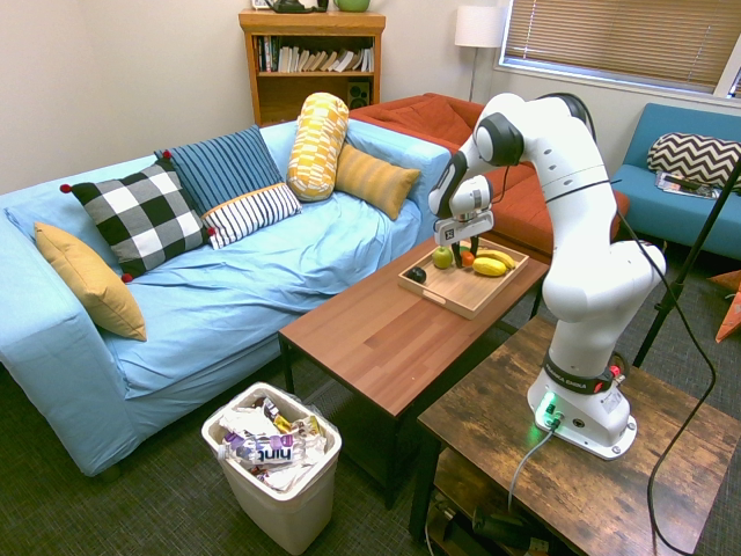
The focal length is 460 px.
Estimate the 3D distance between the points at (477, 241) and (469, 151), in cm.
44.2
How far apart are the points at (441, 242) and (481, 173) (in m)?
0.344
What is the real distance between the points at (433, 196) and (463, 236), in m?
0.231
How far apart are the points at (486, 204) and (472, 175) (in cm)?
18.4
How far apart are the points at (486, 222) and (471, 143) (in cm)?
41.2
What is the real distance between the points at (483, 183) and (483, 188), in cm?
1.4
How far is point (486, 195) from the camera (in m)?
1.253
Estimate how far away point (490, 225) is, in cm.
145.3
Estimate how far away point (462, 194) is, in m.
1.241
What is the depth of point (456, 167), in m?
1.122
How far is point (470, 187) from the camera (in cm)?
124.7
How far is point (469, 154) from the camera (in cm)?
108.4
